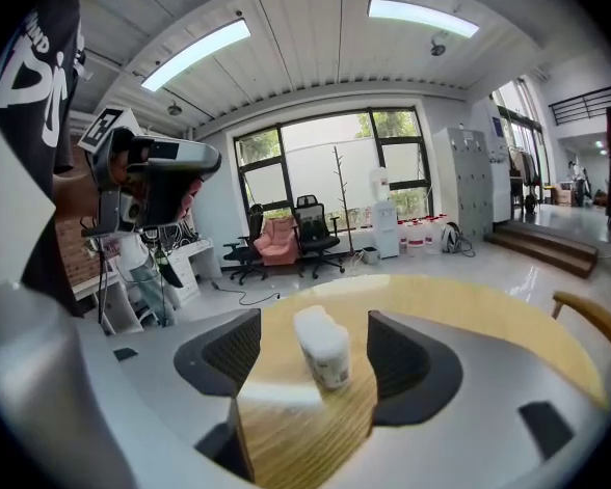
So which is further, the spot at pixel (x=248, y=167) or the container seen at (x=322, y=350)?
the spot at pixel (x=248, y=167)
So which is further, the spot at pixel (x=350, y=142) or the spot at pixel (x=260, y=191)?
the spot at pixel (x=260, y=191)
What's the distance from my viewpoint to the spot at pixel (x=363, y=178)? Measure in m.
about 2.53 meters
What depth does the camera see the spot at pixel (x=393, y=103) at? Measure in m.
about 1.93 meters
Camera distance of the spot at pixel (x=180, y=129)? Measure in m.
about 2.07 meters
